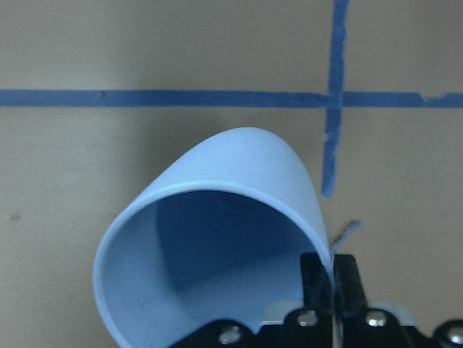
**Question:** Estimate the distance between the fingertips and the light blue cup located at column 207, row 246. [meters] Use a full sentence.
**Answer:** The gap between the jaw tips and the light blue cup located at column 207, row 246 is about 0.081 m.

